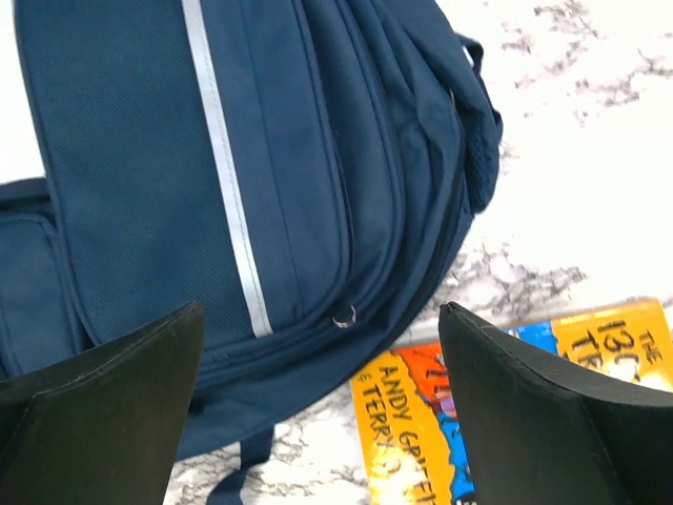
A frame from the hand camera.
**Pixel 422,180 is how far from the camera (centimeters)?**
Looks like 22.4cm.

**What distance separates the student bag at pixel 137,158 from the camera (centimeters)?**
Approximately 22.7cm.

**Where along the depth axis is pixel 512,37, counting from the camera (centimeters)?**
About 28.5cm from the camera.

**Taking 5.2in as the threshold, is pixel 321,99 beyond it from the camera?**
Yes.

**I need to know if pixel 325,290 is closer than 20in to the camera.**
Yes.

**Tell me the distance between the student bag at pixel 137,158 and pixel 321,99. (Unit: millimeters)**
107mm or so.

